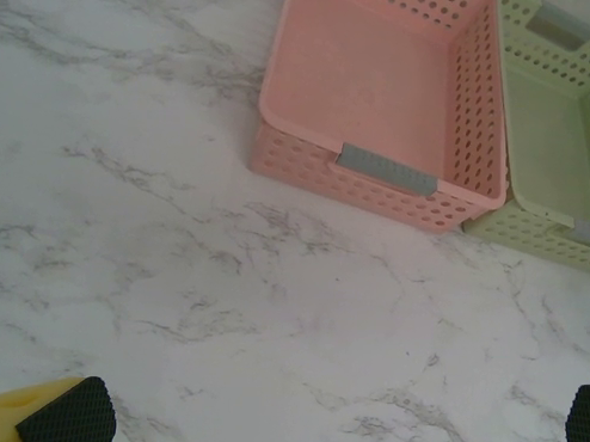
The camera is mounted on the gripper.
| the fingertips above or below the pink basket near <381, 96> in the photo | below |
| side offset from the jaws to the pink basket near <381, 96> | right by 3.8 cm |
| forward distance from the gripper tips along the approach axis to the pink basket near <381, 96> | 43.8 cm |
